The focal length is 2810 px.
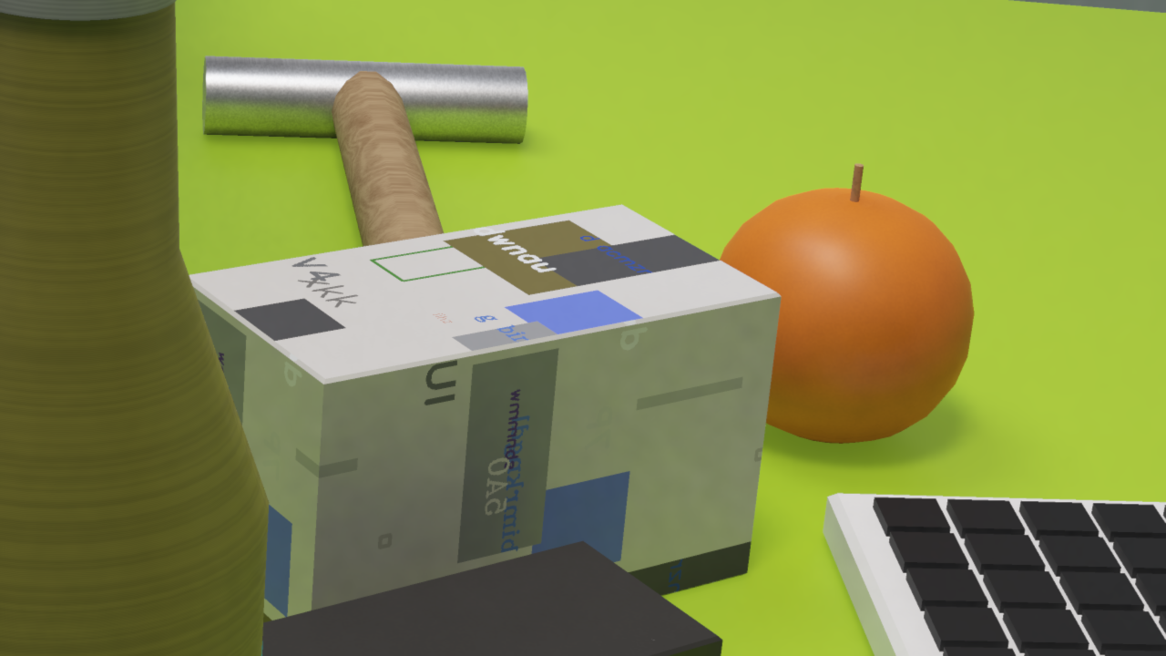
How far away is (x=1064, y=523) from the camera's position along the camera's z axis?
703 mm

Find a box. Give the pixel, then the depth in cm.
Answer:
(498, 404), 63.0 cm

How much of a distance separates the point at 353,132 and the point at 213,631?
53.7 cm

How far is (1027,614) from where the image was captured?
0.656 m

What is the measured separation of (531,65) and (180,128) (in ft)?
0.523

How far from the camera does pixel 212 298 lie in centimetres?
63.7

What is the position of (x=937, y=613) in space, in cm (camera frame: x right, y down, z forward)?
(8.2, 6.6, 65.2)

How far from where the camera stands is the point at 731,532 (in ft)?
2.262

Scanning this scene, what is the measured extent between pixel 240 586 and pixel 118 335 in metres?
0.042

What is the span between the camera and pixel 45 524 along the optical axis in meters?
0.373

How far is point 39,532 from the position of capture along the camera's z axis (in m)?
0.373

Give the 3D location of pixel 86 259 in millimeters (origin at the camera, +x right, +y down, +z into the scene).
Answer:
(-65, -9, 371)

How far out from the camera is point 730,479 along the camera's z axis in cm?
68.2

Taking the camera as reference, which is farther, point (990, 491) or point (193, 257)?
point (193, 257)

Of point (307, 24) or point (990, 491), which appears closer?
point (990, 491)

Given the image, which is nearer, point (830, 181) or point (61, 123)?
point (61, 123)

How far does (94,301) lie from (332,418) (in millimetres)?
233

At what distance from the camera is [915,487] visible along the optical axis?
0.754m
